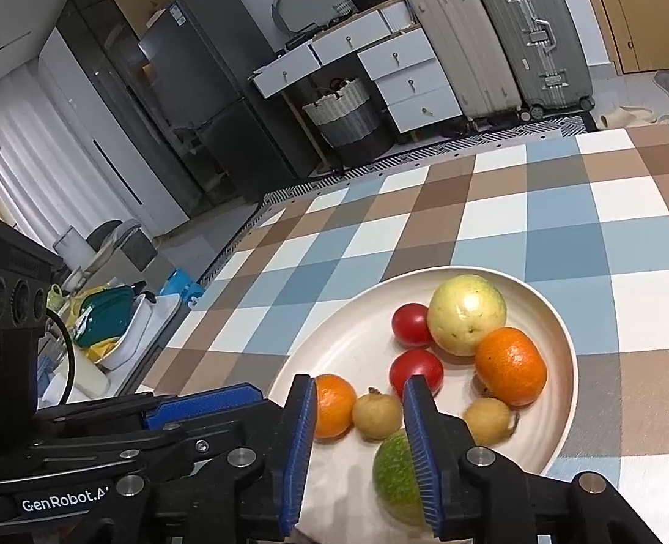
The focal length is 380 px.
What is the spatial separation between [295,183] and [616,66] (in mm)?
2045

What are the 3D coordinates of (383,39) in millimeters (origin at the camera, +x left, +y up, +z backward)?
(-209, 1087, -1499)

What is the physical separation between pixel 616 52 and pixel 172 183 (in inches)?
127.88

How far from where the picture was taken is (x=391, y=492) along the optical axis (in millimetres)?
140

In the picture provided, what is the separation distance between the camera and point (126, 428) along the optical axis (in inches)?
6.42

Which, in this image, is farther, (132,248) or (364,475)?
(132,248)

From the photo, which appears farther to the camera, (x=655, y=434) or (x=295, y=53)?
(x=295, y=53)

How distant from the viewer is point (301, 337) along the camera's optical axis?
13.12 inches

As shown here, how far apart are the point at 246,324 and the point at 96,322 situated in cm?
62.2

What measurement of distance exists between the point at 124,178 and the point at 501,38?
3100mm

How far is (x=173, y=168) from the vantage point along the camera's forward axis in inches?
107.29

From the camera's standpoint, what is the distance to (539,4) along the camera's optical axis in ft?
3.473

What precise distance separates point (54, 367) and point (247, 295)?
2.499 ft

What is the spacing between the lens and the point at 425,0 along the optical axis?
1272 mm

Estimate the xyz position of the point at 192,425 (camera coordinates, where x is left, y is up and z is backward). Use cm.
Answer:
(5.7, -5.9, -13.2)

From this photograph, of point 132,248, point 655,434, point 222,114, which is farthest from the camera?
point 222,114

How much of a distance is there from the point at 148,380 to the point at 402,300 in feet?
1.134

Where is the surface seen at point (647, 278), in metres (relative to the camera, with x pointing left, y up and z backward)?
(-0.206, -0.001, -0.185)

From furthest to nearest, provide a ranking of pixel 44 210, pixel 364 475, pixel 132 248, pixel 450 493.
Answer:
pixel 44 210 → pixel 132 248 → pixel 364 475 → pixel 450 493

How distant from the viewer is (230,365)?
357mm

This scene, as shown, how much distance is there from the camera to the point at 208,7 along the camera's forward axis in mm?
1733

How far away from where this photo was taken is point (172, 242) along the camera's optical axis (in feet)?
10.261

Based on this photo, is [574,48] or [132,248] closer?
[574,48]
